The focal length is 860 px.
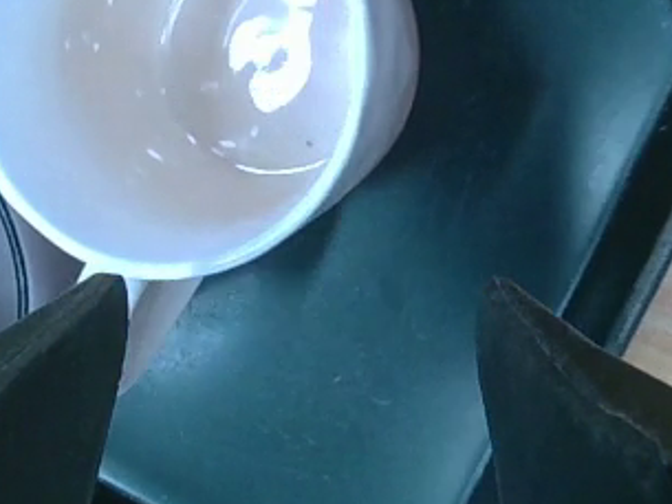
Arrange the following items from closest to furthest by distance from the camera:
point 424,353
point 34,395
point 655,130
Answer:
point 34,395 < point 655,130 < point 424,353

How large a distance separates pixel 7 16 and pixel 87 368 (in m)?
0.09

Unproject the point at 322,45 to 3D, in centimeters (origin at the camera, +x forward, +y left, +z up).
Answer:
(24.0, 0.4, 5.9)

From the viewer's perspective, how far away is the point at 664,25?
0.22 metres

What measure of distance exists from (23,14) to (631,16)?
5.98 inches

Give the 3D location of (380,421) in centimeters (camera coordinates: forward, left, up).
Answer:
(26.3, -1.3, -5.1)

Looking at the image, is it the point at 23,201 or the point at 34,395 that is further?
the point at 23,201

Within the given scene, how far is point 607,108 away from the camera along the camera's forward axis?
229mm

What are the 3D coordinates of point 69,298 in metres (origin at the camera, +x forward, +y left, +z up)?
(0.132, 0.041, -0.007)

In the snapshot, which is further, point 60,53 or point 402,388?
point 402,388

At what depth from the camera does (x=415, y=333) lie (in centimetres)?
25.5

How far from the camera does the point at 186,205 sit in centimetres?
19.9

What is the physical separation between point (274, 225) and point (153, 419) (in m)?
0.14

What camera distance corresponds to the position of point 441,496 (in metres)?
0.26

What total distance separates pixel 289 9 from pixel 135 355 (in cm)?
10.6

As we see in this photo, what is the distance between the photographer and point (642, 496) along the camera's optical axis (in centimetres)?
7.3

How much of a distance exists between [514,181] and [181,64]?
10.1 cm

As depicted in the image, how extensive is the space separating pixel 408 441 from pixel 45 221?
0.444 feet

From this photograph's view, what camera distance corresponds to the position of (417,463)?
0.26 metres

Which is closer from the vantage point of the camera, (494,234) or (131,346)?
(131,346)

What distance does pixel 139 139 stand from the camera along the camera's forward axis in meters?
0.21

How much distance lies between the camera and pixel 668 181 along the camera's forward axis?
0.704 feet

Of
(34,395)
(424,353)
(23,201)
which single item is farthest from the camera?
(424,353)
